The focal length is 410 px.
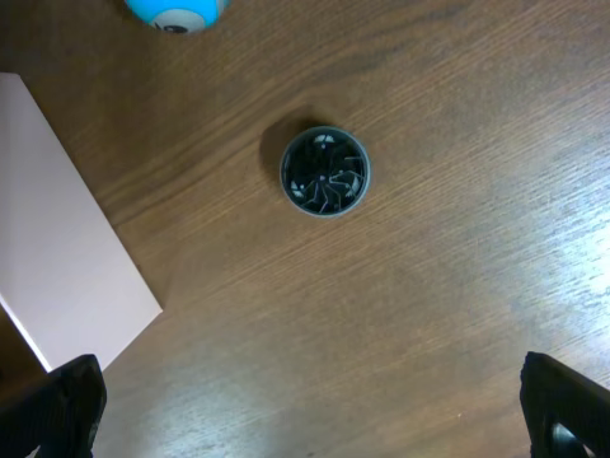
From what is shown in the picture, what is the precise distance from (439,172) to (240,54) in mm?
139

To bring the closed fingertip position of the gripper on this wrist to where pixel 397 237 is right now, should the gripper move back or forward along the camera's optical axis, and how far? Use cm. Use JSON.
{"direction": "forward", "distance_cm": 17.1}

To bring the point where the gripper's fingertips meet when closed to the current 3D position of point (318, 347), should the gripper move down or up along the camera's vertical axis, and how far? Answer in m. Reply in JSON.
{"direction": "down", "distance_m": 0.051}

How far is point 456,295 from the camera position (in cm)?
27.2

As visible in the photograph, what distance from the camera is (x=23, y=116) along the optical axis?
25.6 centimetres

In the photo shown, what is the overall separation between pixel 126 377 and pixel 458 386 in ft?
0.833

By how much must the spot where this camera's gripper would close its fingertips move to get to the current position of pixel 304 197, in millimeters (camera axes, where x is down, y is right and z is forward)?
(-53, 1, 149)

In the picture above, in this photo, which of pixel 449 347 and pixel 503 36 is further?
pixel 449 347

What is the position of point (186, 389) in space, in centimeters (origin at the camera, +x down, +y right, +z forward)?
(12.7, -9.4, 32.4)

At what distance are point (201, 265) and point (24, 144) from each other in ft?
0.432

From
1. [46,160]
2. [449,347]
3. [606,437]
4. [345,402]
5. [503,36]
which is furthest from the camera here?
[345,402]

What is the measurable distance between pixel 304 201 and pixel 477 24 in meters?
0.137

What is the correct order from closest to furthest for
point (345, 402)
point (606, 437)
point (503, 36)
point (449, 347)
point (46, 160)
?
point (606, 437)
point (503, 36)
point (46, 160)
point (449, 347)
point (345, 402)

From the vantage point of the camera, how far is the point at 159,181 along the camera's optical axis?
27.6 cm

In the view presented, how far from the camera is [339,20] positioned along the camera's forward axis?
0.769 ft

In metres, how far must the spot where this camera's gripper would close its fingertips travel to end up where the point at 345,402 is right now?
0.235

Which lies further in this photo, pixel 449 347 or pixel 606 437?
pixel 449 347

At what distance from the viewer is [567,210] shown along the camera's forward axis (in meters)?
0.248

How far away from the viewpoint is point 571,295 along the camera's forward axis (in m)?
0.262

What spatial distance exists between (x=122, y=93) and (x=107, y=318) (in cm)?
14.2

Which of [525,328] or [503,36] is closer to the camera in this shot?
[503,36]

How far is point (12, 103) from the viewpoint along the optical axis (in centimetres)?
25.2

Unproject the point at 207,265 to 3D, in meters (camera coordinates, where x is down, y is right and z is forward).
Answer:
(0.025, -0.068, 0.290)

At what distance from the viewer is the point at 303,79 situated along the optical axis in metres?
0.246

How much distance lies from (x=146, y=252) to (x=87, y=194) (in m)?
0.056

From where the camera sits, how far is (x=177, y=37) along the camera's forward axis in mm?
248

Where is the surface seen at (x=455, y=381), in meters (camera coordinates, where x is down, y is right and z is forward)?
(0.107, 0.106, 0.290)
